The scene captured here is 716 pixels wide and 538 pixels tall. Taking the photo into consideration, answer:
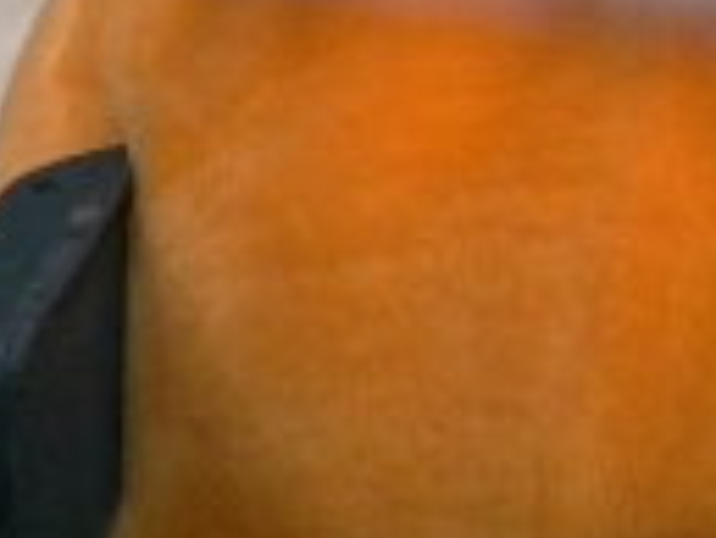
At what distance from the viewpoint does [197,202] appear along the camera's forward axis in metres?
0.085

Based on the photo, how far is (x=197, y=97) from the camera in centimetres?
8.7

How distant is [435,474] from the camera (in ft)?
0.254

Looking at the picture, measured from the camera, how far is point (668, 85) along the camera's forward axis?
0.267 ft

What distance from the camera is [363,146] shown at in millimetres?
81

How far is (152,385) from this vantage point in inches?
3.38

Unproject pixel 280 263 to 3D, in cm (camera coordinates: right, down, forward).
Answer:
(-0.5, 0.0, 8.1)

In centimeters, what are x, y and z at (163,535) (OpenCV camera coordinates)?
(-1.3, 1.8, 8.5)

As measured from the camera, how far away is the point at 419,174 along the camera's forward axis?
3.14 inches

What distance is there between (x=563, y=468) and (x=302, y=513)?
0.056ft

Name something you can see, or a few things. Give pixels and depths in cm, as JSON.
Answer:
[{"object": "orange plush toy", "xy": [507, 318], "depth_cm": 7.8}]

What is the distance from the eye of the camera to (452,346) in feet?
0.256

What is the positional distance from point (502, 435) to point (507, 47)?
0.026 m

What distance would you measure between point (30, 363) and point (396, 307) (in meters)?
0.023
